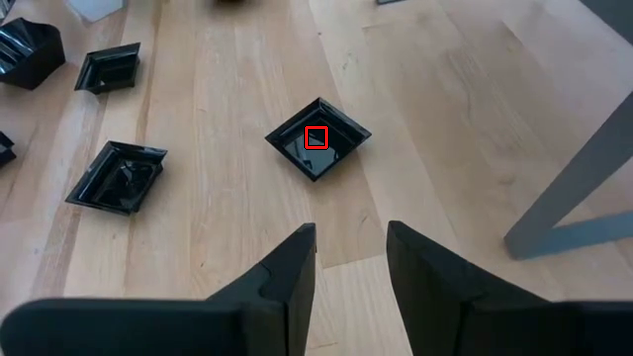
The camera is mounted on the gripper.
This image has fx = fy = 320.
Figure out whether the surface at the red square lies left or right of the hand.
left
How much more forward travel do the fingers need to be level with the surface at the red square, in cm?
17.2
